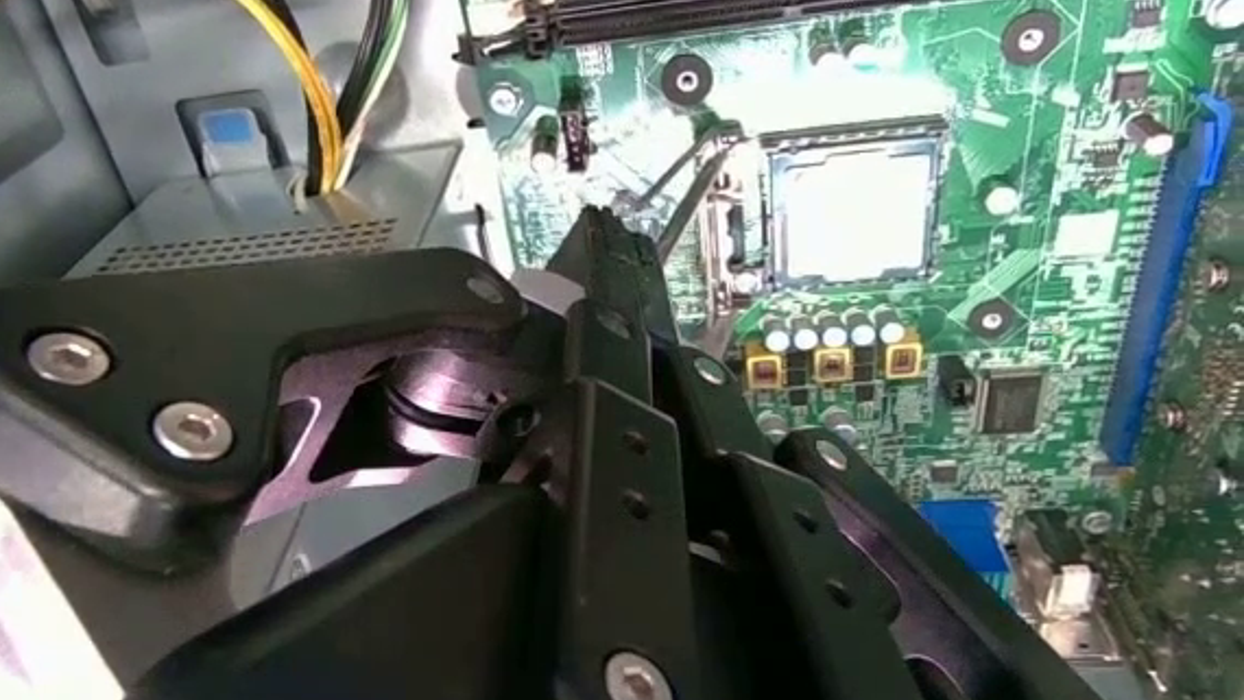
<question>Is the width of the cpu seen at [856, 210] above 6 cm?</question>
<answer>No</answer>
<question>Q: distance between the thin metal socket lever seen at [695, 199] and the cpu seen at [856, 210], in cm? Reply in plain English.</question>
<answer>Between the thin metal socket lever seen at [695, 199] and the cpu seen at [856, 210], the distance is 4 cm.</answer>
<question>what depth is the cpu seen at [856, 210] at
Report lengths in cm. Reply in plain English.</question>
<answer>The cpu seen at [856, 210] lies at roughly 21 cm from the camera.</answer>
